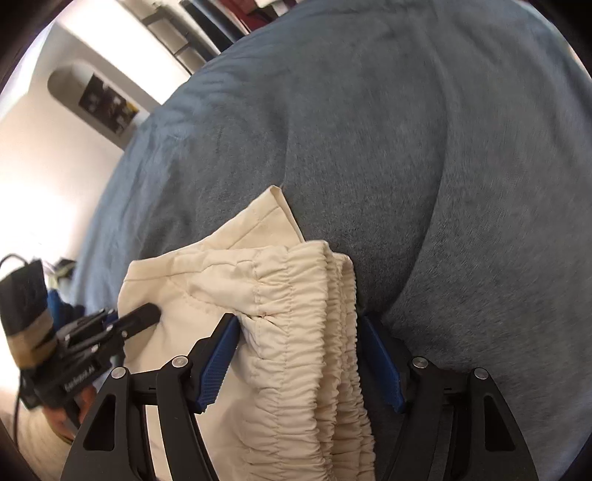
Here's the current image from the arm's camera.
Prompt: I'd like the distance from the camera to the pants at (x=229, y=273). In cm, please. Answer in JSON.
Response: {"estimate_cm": 11}

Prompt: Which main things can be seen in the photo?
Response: A cream garment, grey bedding, a black gripper and another black device

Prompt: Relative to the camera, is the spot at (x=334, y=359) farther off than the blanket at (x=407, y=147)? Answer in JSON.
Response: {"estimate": false}

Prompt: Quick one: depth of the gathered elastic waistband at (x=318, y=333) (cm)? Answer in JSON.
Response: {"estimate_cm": 8}

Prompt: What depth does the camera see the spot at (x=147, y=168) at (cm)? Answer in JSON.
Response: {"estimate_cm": 36}

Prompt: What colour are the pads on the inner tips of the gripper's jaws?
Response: Blue

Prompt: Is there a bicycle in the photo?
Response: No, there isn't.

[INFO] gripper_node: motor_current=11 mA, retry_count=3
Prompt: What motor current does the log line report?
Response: The log line reports a motor current of 11 mA.

